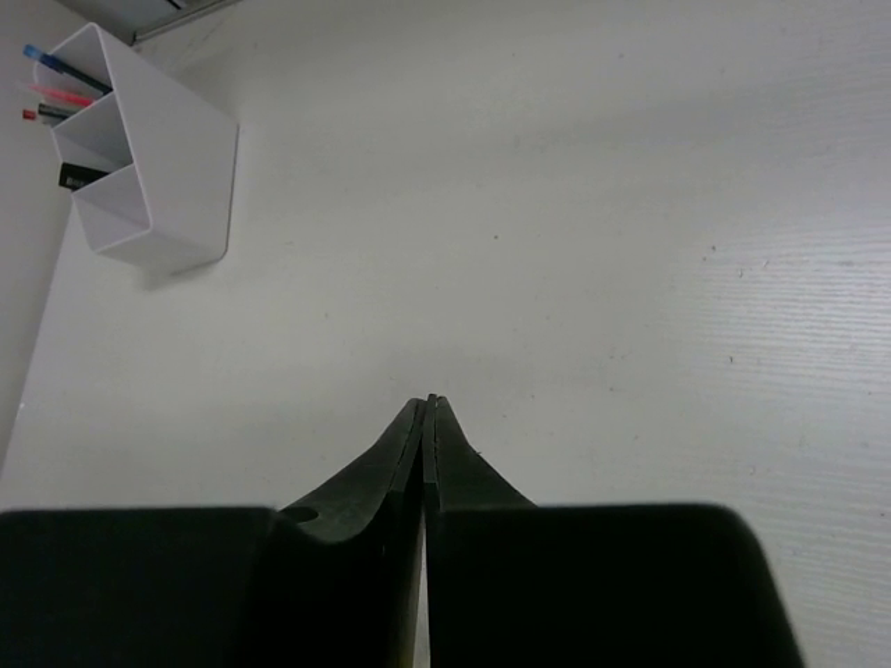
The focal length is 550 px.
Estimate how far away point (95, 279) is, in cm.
59.9
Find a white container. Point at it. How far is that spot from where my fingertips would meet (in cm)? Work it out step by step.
Where the fingertips would meet: pixel (428, 409), depth ≈ 14.9 cm
White container: pixel (156, 215), depth ≈ 42.2 cm
Forward = object depth - fingertip depth = 42.2 - 14.9 = 27.3 cm
Right of the fingertips ≈ -22.0 cm
Down from the fingertips ≈ -11.4 cm
Straight-line distance = √(forward² + right² + down²) = √(27.3² + (-22.0)² + (-11.4)²) = 36.9 cm
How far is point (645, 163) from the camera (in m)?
0.311
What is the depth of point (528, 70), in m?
0.366
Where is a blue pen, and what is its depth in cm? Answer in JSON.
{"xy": [32, 52], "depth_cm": 42.8}
